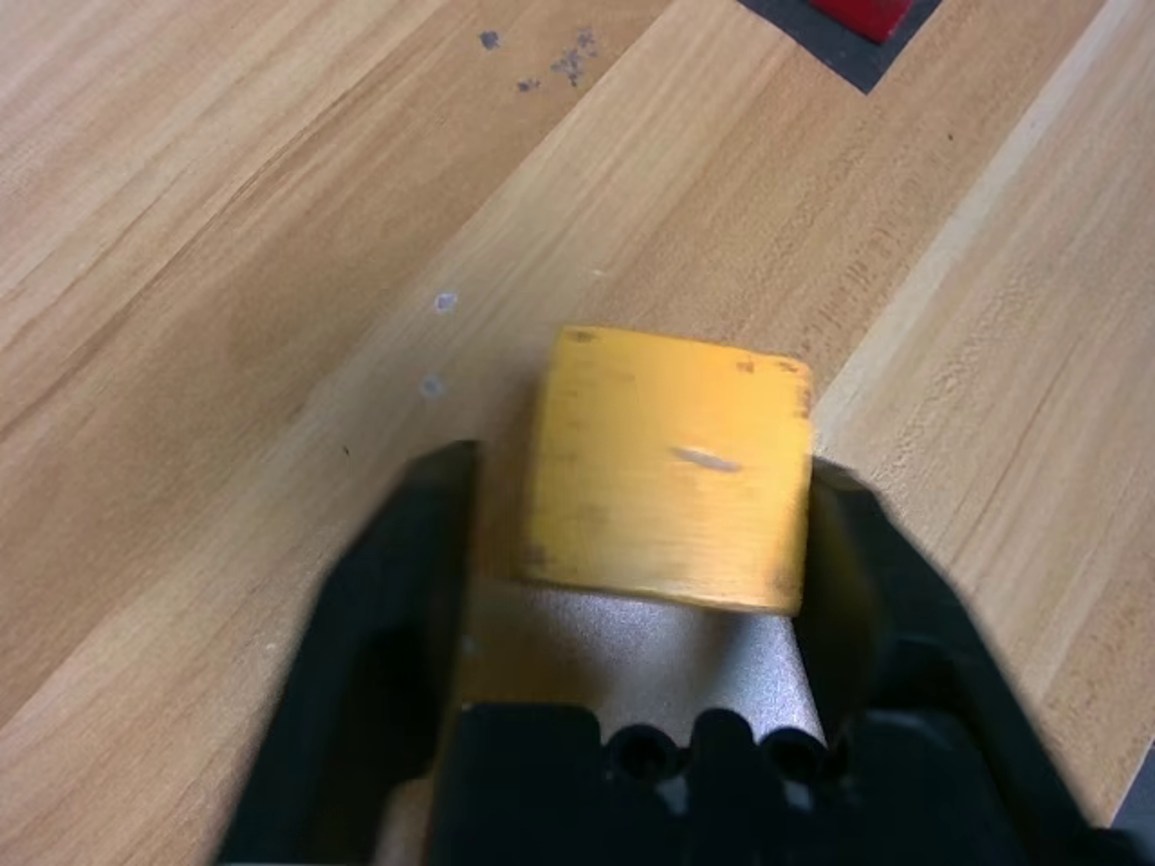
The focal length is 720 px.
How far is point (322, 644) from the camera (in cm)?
7.4
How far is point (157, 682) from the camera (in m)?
0.123
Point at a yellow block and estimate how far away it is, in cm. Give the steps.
Location: (672, 460)
Edges: (537, 453), (808, 484)
Apparent size = sqrt((808 - 537)^2 + (484 - 453)^2) = 273 px
Physical size ≈ 4.0 cm
Distance = focal length * physical size / apparent size = 720 * 4.0 / 273 = 10.5 cm
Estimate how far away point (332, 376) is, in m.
0.138
